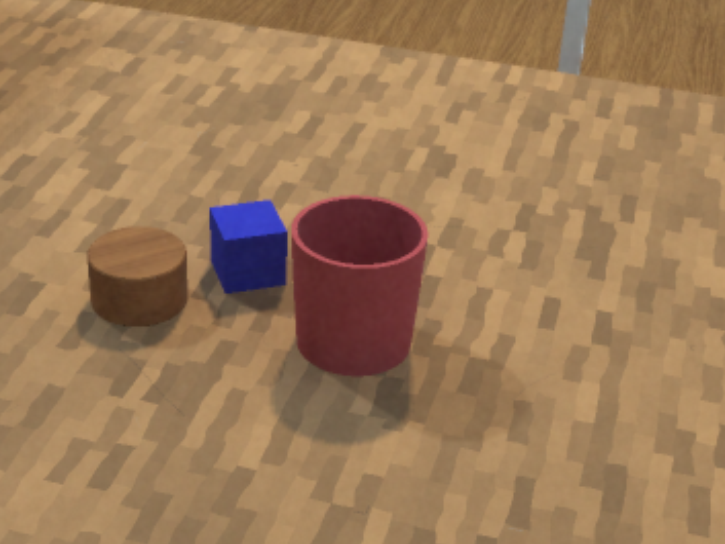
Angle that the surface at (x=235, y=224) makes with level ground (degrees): 0
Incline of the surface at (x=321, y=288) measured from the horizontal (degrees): 87
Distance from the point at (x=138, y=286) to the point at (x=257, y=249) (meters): 0.064
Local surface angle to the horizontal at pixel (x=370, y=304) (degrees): 87
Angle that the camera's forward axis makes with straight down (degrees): 56
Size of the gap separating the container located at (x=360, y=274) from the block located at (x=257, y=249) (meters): 0.027
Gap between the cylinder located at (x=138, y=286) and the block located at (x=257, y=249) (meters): 0.018
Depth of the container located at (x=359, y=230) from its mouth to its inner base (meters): 0.059
